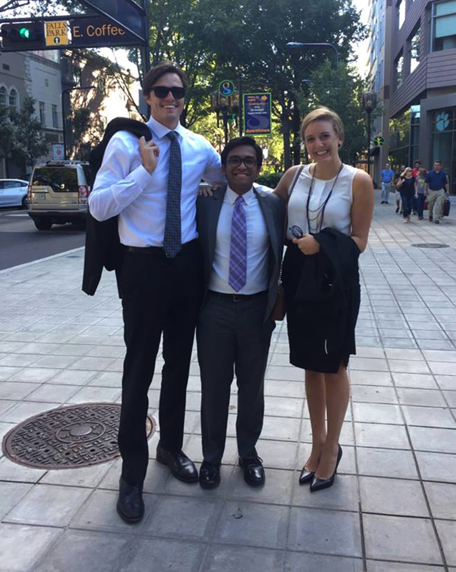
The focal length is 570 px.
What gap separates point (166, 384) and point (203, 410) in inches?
9.9

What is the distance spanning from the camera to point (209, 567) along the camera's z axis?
94.0 inches

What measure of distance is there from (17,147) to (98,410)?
1235 inches

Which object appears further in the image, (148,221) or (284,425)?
(284,425)

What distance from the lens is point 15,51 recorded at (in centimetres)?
1314

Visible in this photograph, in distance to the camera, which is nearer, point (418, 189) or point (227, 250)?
point (227, 250)

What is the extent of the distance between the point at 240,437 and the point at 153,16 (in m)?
29.2

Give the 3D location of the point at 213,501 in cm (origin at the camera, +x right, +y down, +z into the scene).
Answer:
(-7, 110, 290)

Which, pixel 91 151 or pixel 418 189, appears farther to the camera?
pixel 418 189

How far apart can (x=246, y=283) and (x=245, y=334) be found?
10.6 inches

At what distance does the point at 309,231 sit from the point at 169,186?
74 centimetres

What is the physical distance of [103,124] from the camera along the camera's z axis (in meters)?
47.3

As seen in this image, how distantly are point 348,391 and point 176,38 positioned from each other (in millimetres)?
31193

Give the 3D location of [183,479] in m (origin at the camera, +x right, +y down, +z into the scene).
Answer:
(-0.24, 1.06, 3.10)

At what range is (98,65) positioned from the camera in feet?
113

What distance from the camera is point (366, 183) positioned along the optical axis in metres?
2.79

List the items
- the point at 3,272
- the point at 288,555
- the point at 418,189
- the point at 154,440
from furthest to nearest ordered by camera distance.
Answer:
the point at 418,189 > the point at 3,272 > the point at 154,440 > the point at 288,555

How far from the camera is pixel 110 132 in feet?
8.98

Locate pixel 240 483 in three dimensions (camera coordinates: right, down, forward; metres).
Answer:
(0.07, 1.07, 3.07)

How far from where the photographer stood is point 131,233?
2.78 meters

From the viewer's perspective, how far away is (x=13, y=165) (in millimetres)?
36906

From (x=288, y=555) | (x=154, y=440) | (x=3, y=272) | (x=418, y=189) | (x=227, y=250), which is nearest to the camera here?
(x=288, y=555)

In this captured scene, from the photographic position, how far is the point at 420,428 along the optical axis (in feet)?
12.1
